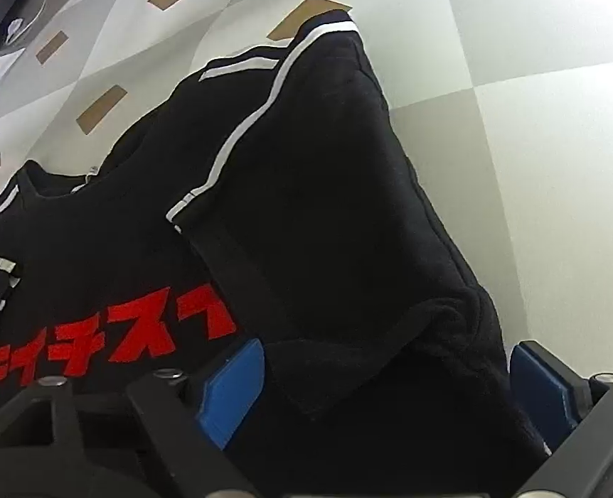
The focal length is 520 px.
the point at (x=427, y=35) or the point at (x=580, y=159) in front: the point at (x=580, y=159)
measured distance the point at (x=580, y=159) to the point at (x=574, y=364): 85 millimeters
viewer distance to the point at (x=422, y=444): 164 millimeters
